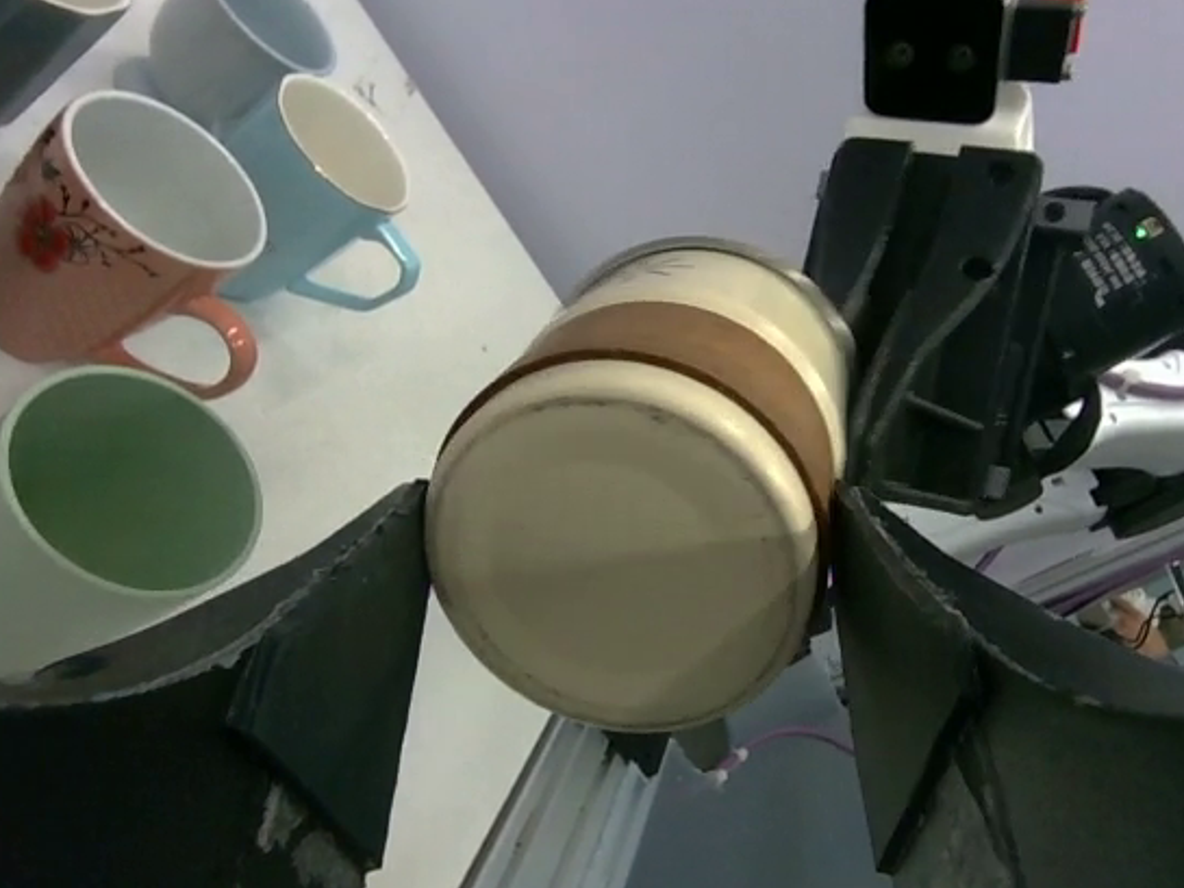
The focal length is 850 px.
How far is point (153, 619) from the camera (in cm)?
25.6
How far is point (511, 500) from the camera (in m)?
0.131
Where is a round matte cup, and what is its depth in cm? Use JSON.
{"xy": [114, 498], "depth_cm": 29.9}
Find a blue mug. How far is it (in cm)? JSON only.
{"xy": [298, 161], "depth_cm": 39.8}
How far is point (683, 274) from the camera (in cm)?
16.4
